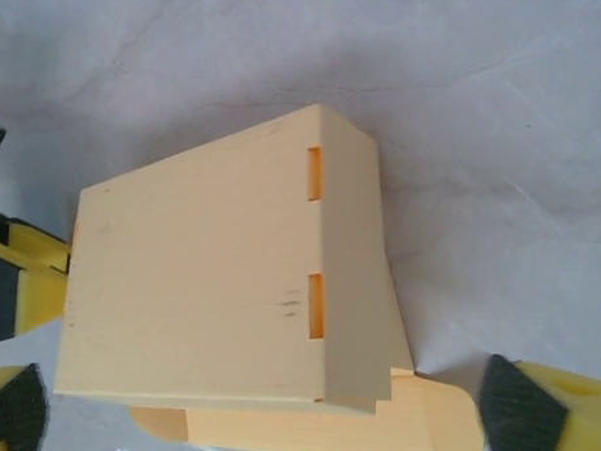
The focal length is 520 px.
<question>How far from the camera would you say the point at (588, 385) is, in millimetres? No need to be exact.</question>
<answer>83 mm</answer>
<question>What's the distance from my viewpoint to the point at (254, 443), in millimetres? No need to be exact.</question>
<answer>277 mm</answer>
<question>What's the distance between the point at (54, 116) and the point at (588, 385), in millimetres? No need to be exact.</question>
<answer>332 mm</answer>
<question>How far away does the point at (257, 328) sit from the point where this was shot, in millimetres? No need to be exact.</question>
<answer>174 mm</answer>
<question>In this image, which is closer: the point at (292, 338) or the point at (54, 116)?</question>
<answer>The point at (292, 338)</answer>
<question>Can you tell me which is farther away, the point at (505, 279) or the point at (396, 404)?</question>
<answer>The point at (396, 404)</answer>
